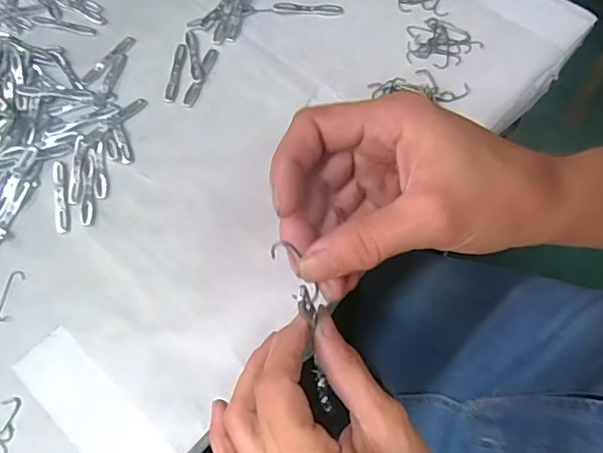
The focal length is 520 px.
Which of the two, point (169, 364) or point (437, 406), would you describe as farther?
point (437, 406)

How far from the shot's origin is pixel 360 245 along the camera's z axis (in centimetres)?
19.7

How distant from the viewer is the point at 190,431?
0.360 meters

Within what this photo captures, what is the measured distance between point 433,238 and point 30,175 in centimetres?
38.5

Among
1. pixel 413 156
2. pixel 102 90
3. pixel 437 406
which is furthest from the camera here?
pixel 102 90

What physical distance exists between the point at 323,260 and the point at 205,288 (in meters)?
0.223

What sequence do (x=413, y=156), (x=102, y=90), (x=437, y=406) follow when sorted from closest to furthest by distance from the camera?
(x=413, y=156), (x=437, y=406), (x=102, y=90)

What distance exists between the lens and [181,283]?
1.340ft

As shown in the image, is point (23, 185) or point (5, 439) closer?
point (5, 439)

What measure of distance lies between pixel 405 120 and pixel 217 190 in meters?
0.272

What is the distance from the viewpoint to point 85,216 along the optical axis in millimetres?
434

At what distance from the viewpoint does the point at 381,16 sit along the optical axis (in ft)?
1.691

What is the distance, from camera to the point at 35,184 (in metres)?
0.447

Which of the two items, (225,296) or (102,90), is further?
(102,90)

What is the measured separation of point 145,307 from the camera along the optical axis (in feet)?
1.314

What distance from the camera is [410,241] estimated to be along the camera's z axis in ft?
0.643

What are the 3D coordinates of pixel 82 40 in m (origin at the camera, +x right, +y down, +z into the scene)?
(-0.220, -0.186, 0.518)

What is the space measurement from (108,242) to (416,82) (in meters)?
0.304

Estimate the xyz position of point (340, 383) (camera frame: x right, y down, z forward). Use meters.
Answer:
(0.017, 0.070, 0.231)

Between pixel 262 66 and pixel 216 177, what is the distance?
0.124m

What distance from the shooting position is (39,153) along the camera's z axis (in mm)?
456

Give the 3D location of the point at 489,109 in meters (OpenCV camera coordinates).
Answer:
(0.170, -0.106, 0.466)

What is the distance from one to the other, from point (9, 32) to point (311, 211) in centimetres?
47.1
